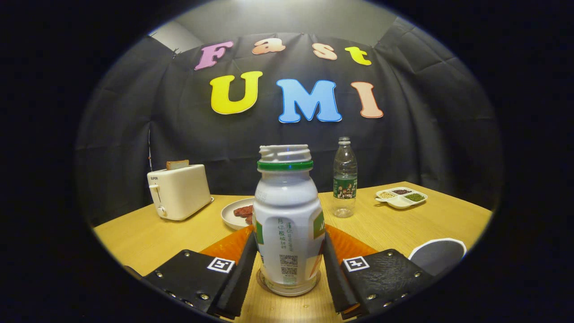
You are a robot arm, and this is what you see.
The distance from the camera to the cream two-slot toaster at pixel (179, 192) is 28.7 centimetres.
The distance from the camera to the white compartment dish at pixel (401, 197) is 37.1 centimetres.
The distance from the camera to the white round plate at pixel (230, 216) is 32.6 centimetres.
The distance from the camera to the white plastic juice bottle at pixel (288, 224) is 8.8 centimetres.
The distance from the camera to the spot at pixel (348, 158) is 33.8 centimetres.
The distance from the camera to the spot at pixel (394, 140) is 70.4 centimetres.
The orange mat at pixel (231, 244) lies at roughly 9.2 centimetres from the camera.
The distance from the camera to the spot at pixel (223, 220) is 27.9 centimetres.
